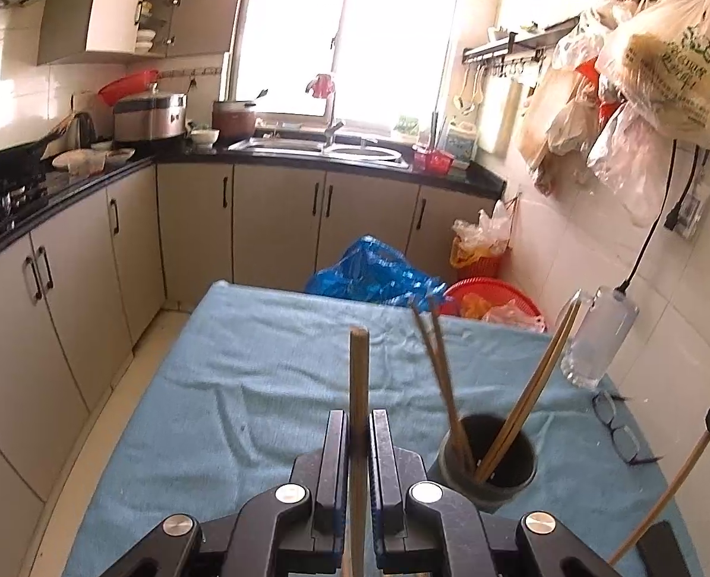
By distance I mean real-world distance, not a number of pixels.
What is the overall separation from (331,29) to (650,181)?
5.623ft

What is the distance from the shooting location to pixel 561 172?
92.9cm

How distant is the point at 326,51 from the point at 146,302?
5.042ft

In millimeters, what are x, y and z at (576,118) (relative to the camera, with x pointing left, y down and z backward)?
(-577, -467, -764)

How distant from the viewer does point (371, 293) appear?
3.020 feet

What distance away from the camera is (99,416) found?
1047mm

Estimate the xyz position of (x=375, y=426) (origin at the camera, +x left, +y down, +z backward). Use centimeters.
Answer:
(-0.6, 4.4, -11.1)

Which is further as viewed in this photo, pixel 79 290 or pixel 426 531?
pixel 79 290

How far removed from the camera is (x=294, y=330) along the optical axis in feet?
1.682

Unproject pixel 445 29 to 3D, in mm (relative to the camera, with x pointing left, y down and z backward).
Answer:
(-473, -1409, -1562)

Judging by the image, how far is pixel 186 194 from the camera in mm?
1386

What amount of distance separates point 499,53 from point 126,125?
152.5cm

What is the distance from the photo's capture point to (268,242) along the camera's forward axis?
1.502m

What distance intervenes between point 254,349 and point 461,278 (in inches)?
41.93

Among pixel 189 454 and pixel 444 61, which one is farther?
pixel 444 61

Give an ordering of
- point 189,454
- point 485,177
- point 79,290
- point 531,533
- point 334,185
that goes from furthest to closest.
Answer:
1. point 485,177
2. point 334,185
3. point 79,290
4. point 189,454
5. point 531,533

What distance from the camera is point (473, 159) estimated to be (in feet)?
5.639

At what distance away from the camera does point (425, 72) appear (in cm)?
169.4

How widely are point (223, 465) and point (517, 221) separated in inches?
48.97

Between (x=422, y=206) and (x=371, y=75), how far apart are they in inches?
34.48

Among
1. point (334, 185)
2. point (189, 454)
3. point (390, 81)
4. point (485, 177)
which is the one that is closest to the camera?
point (189, 454)

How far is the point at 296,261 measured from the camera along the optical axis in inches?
60.88
